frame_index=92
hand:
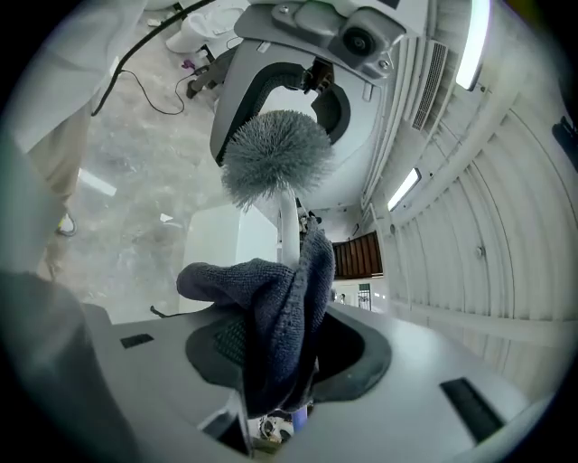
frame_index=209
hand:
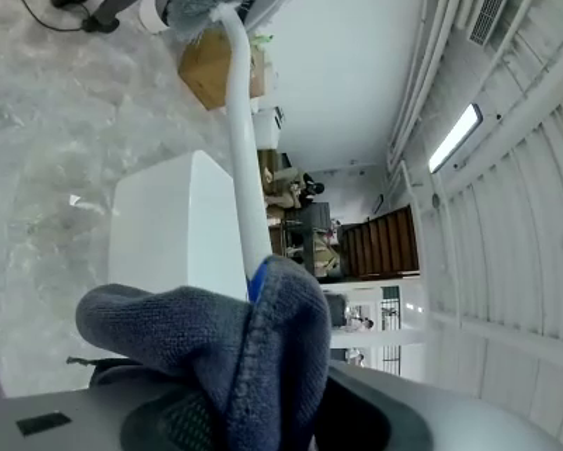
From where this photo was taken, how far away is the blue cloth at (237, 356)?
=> 2.6 inches
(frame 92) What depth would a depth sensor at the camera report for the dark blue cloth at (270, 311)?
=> 2.6 inches
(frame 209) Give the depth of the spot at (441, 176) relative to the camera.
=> 98.1 inches
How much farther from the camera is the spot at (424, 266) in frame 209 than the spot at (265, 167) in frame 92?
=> 107.8 inches
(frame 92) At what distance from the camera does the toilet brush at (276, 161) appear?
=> 2.9 inches
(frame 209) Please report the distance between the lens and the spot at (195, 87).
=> 78.4 inches
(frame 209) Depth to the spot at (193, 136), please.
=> 78.1 inches
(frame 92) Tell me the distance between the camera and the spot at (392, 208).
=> 89.4 inches
